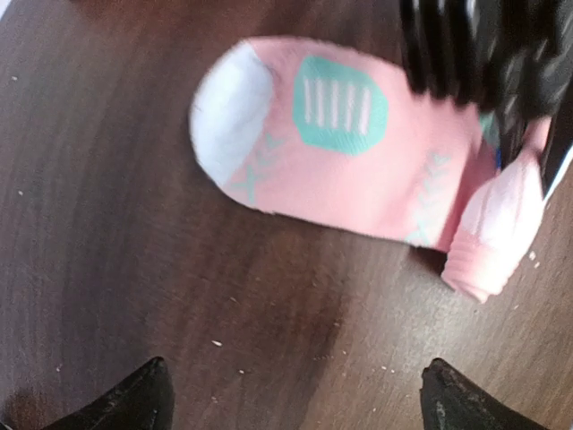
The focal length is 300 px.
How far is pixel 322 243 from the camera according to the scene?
0.15 meters

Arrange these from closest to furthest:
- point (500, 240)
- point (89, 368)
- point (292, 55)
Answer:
point (500, 240) → point (292, 55) → point (89, 368)

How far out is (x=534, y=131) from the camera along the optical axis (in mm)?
99

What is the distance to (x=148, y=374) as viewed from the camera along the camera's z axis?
0.254 ft

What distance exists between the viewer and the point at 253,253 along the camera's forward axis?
0.516 feet

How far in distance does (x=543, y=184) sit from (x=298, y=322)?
0.459ft

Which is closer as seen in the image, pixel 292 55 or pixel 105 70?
pixel 292 55

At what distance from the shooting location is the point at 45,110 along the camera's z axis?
0.571 feet

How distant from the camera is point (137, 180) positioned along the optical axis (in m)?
0.16

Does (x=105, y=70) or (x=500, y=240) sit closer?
(x=500, y=240)

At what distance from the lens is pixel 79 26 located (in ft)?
0.57

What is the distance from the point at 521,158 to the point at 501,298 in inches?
3.35

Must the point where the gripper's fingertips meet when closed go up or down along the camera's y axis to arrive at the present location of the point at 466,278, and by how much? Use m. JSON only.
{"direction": "up", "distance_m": 0.029}

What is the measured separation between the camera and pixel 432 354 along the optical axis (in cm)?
14.8

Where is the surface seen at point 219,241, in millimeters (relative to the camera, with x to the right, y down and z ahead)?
(-40, 9, 159)

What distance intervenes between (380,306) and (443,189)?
0.228 ft

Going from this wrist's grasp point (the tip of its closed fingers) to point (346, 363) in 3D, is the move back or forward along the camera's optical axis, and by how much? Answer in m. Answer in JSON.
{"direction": "forward", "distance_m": 0.059}

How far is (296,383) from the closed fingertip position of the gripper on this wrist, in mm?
72

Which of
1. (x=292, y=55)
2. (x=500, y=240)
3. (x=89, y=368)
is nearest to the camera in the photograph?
(x=500, y=240)

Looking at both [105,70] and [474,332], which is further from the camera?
[105,70]

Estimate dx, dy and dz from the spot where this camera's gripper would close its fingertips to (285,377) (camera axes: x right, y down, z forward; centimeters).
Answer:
(-0.6, 3.3, 6.2)

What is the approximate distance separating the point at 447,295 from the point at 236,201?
0.411ft

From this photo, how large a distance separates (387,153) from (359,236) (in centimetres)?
4.5

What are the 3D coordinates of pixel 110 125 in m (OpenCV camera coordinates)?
(-0.121, -0.065, 0.167)

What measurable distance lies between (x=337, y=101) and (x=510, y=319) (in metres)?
0.16

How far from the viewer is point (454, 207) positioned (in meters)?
0.14

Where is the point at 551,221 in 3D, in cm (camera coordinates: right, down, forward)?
(16.2, -0.2, 14.2)
